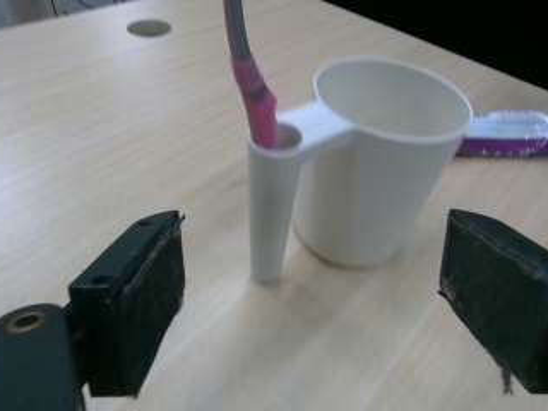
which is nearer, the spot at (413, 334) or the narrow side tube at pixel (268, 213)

narrow side tube at pixel (268, 213)

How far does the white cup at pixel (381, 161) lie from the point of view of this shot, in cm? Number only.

15.8

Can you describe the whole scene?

A white cup with a narrow tube attached to its side stands on a light wood-grain table, and a pink and grey stick-like object is in the tube. Behind the cup lies a purple and white item in clear, shiny wrapping. Two dark gripper fingers reach in from the left and right edges of the view.

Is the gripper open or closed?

It is open.

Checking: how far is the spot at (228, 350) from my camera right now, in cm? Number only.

18.3

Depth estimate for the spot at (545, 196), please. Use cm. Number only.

28.4

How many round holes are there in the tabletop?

One round hole.

